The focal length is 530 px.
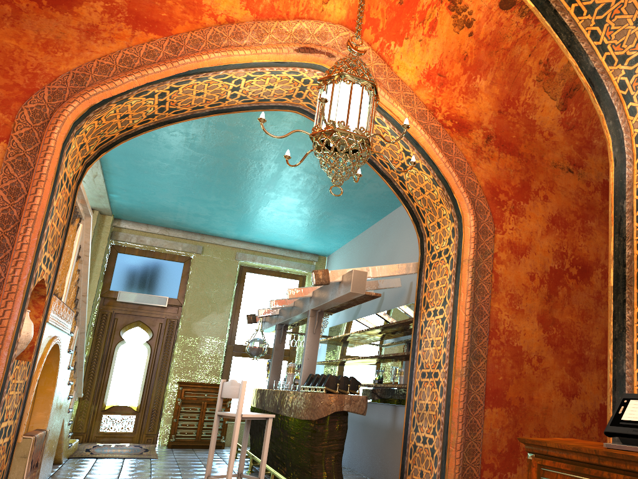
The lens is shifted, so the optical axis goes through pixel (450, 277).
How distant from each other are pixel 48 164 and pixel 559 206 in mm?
4929

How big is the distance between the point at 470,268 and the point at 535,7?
2.56m

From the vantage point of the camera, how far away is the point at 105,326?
10.6m

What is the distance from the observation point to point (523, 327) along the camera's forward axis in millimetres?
5823

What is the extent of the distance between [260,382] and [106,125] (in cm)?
814

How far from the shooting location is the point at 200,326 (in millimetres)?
11364

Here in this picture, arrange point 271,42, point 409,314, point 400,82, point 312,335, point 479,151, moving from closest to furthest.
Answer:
point 271,42 < point 400,82 < point 479,151 < point 312,335 < point 409,314

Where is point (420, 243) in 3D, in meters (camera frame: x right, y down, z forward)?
(-0.33, -0.42, 6.60)

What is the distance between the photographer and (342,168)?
4.02 m

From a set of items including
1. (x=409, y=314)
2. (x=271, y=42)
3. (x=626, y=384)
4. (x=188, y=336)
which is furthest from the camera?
(x=188, y=336)

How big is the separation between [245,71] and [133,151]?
3.70 metres

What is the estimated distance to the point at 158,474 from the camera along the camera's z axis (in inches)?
290

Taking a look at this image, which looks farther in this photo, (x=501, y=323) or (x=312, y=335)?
(x=312, y=335)

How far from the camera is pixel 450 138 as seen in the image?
573cm

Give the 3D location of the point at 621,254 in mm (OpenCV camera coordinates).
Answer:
(1193, -160, 3634)

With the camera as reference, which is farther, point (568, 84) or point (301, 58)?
point (568, 84)

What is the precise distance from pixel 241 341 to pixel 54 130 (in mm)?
8432

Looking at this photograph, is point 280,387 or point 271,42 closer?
point 271,42

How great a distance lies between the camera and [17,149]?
3865mm

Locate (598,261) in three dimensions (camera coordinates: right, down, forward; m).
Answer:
(1.86, -0.20, 6.53)

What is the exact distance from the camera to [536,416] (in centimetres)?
572

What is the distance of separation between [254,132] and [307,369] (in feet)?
10.4

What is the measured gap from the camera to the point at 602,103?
12.6 ft
